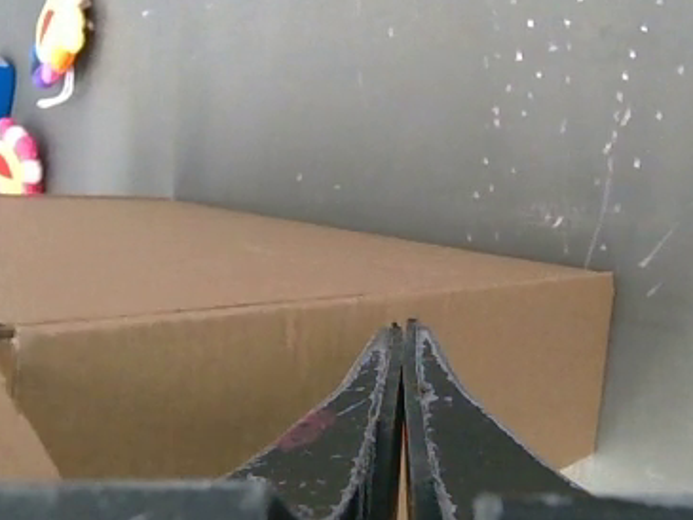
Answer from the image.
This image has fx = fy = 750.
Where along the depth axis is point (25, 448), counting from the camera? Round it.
12 cm
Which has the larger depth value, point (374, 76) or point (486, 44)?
Point (374, 76)
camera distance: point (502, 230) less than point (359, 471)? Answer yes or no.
No
